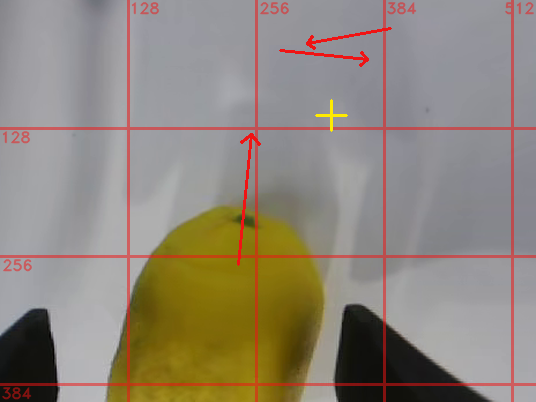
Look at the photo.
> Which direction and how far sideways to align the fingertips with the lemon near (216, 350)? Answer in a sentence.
The lateral offset of the lemon near (216, 350) from the gripper fingertips is 5 millimeters right.
